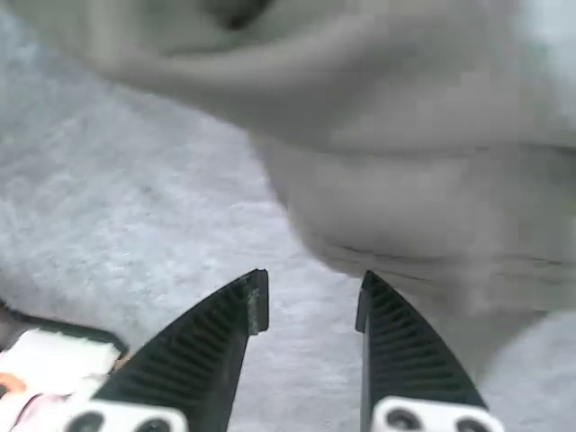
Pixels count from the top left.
Of the two, the spot at (6, 396) and the spot at (247, 323), the one nearest the camera is the spot at (247, 323).
Of the two, the spot at (472, 87) and the spot at (21, 168), the one nearest the camera is the spot at (472, 87).
Of the two, the spot at (180, 175) and the spot at (149, 354), the one nearest the camera is the spot at (149, 354).
The spot at (465, 251) sits 0.164 m from the camera.
The distance of the spot at (247, 323) from the spot at (21, 168) is about 0.135 m.
The vector from the spot at (6, 396) to the spot at (149, 354) has a length of 0.227 m.
